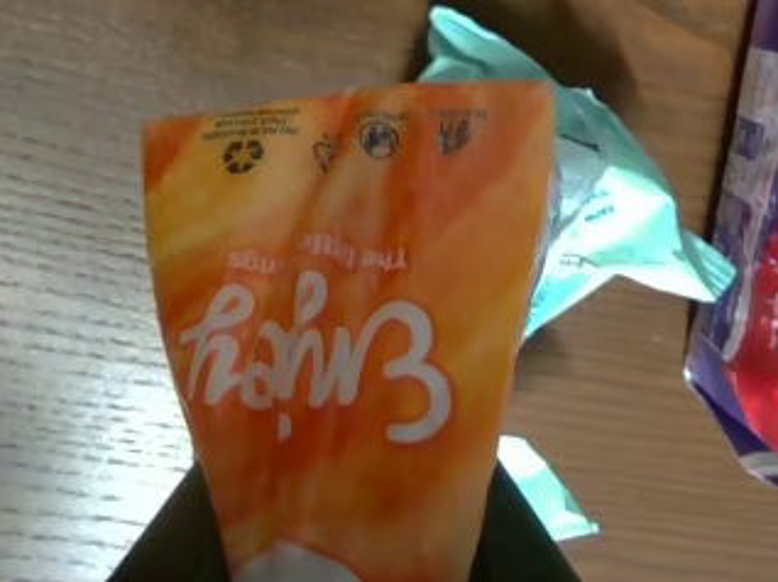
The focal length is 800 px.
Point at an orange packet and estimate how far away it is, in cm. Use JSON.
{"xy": [348, 206], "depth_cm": 7.9}
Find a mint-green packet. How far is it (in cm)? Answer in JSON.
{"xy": [620, 238], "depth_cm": 15.6}
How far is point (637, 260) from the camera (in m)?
0.160
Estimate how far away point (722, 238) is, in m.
0.201
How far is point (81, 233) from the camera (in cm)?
18.2
